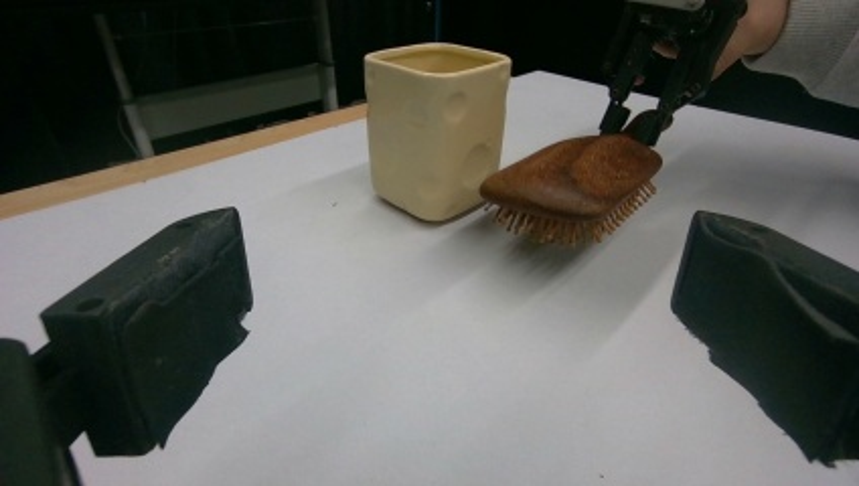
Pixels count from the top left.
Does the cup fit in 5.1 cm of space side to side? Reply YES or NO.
NO

